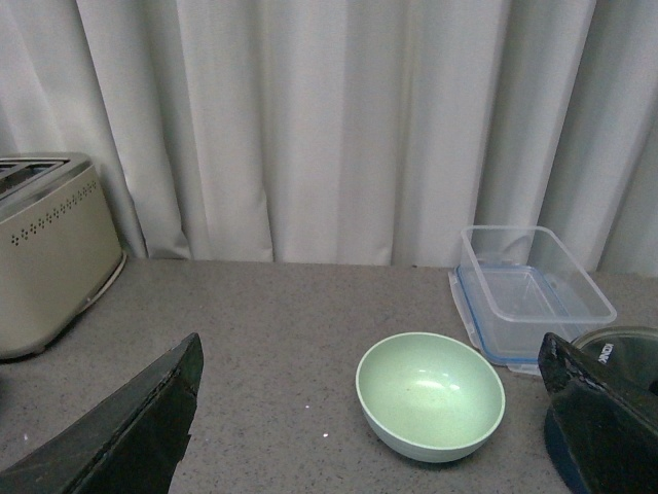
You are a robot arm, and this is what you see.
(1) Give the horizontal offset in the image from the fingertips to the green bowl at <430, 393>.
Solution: 97 millimetres right, roughly.
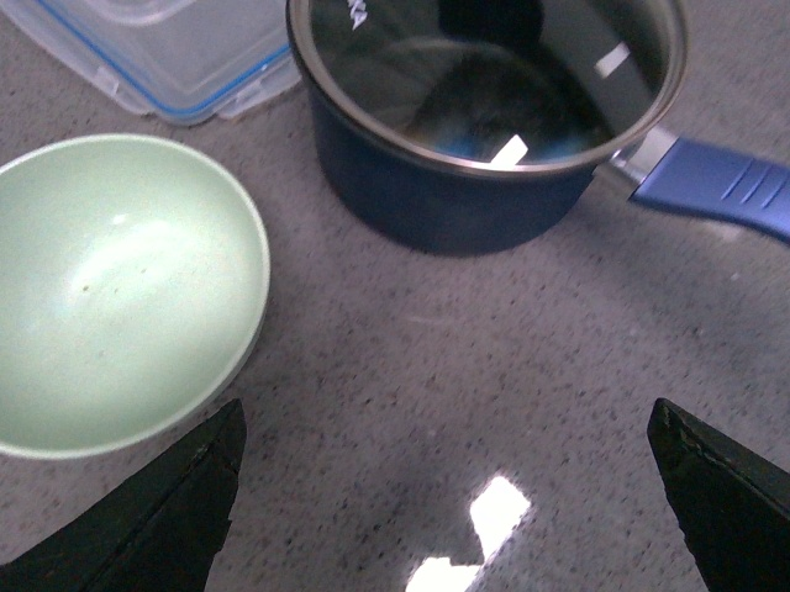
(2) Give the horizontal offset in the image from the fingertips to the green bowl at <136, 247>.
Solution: 138 millimetres left, roughly.
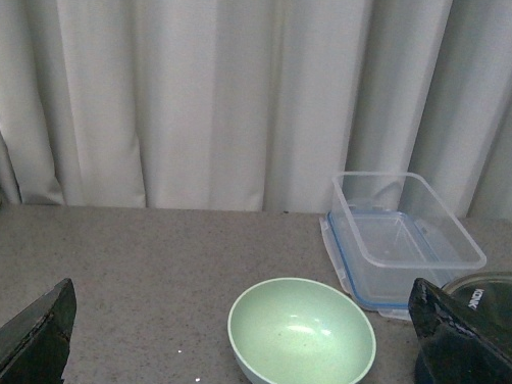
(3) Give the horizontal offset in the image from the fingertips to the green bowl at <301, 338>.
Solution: 97 millimetres right, roughly.
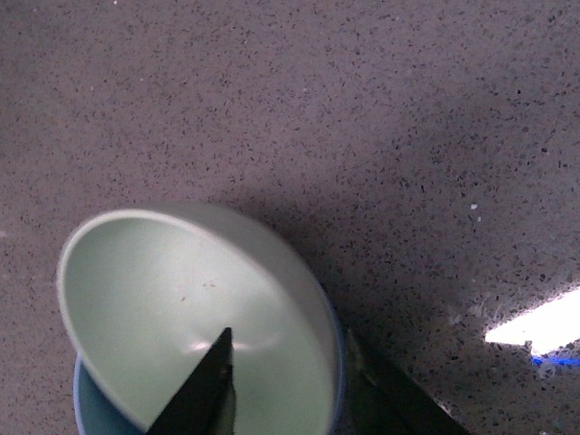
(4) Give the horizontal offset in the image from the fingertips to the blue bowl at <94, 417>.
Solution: 81 millimetres left, roughly.
